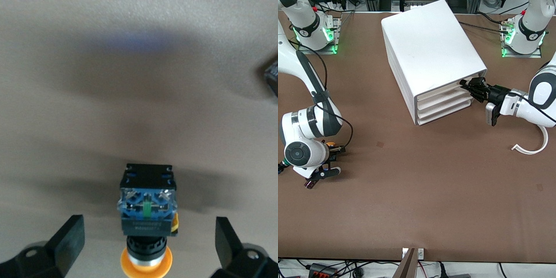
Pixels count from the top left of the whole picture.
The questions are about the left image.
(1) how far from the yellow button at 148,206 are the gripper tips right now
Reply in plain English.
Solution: The yellow button at 148,206 is located 3.2 centimeters from the end effector's fingertips.
